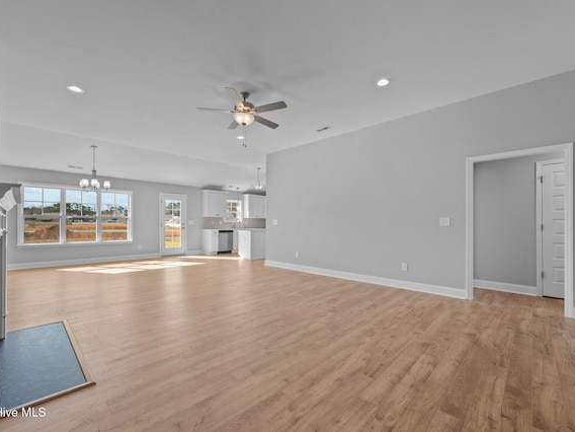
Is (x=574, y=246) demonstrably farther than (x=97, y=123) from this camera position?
No

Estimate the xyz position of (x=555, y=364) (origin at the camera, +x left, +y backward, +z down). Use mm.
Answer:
(-2118, -2213, 1177)

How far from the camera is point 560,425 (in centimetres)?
155

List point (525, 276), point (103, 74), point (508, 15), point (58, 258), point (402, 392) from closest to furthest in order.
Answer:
1. point (402, 392)
2. point (508, 15)
3. point (103, 74)
4. point (525, 276)
5. point (58, 258)

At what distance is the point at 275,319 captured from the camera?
3.06 metres

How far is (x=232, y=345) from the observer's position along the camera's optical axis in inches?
95.4

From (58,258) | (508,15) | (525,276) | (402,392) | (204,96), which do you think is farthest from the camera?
(58,258)

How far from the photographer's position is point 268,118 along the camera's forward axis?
440 centimetres

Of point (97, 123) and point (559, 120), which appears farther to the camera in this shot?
point (97, 123)

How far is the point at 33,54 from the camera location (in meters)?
2.59

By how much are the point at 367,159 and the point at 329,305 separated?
277 cm

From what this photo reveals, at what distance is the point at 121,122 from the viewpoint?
14.3 ft

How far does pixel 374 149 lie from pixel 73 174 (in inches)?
304

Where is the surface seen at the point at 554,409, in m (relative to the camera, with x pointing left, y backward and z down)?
(-1.61, -1.69, 1.17)

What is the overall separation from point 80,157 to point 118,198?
1963mm

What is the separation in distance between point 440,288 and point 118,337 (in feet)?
13.9

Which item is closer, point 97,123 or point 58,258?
point 97,123

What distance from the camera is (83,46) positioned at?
2.50 m

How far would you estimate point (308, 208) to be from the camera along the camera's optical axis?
5.91 m

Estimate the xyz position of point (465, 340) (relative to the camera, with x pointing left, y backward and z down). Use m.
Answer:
(-1.69, -2.62, 1.18)

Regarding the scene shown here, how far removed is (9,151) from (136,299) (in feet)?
15.6

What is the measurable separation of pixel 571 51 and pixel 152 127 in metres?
5.59

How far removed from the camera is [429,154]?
427cm
